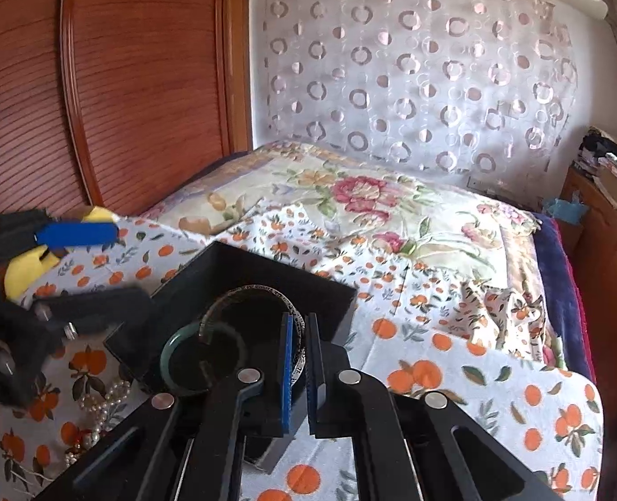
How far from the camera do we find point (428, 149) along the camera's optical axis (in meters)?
1.71

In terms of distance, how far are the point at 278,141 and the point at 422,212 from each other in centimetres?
81.8

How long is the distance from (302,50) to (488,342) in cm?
207.8

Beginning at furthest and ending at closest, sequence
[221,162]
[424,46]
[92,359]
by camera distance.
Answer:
[424,46] → [221,162] → [92,359]

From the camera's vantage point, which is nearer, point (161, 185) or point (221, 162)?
point (161, 185)

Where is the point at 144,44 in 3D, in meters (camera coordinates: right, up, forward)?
(-0.558, 0.721, 0.629)

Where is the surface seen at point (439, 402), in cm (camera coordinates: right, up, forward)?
(3.9, -4.4, 6.5)

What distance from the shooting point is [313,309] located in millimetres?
202

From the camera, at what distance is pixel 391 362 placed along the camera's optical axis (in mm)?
197

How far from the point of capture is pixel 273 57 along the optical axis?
1750 mm

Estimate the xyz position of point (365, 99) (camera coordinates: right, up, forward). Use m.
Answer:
(0.405, 1.052, 1.702)

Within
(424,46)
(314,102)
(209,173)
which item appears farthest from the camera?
(314,102)

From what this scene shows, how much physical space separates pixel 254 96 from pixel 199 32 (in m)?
1.25

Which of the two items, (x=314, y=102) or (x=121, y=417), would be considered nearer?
(x=121, y=417)

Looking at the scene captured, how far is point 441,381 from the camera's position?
18.0 cm

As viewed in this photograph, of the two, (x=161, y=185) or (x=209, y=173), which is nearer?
(x=161, y=185)

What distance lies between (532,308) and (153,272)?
2.677 ft

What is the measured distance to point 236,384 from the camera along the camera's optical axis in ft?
0.24

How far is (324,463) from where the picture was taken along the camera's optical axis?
137 millimetres

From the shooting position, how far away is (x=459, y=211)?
0.94 m

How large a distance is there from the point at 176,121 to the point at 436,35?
5.343 feet

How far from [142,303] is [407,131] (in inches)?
77.54

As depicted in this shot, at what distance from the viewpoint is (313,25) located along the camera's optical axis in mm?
1493
